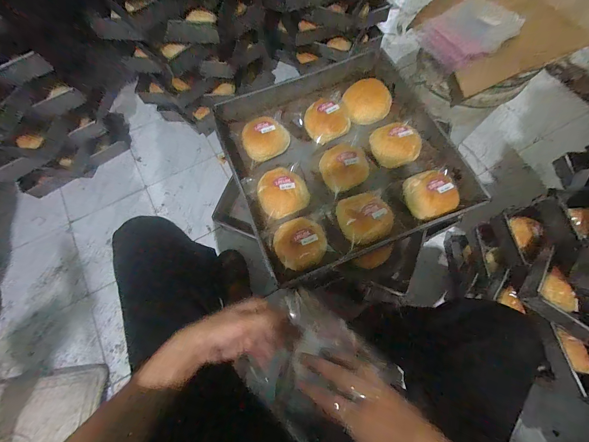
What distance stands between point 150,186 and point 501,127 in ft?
4.53

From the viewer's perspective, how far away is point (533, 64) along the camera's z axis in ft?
1.96

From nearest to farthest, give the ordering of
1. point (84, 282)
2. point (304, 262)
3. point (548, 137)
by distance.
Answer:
1. point (304, 262)
2. point (84, 282)
3. point (548, 137)

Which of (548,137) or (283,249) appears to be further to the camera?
(548,137)

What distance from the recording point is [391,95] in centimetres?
56.2

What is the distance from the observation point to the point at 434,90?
0.73 metres

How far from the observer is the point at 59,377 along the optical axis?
2.294 feet

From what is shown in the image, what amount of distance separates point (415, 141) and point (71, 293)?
1.11 meters

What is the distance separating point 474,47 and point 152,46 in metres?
0.86

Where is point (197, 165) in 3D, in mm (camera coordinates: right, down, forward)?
(-378, -215, 1007)

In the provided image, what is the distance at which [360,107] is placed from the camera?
54.8 cm

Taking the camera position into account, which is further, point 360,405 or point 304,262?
point 304,262

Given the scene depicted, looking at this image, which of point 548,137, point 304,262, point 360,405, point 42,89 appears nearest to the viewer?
point 360,405

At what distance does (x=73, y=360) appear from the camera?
766mm

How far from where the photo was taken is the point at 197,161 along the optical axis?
39.82 inches

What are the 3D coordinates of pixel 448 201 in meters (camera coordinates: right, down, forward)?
(0.279, -0.036, 0.466)

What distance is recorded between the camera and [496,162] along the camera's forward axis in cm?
95.1

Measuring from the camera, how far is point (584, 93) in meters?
1.01

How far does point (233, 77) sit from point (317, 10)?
0.38 metres

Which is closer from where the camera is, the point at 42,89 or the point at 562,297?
the point at 562,297

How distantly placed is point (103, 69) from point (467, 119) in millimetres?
1191

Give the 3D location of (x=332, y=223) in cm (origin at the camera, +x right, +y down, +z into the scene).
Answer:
(7.1, 0.5, 48.6)

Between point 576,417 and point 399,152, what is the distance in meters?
0.85
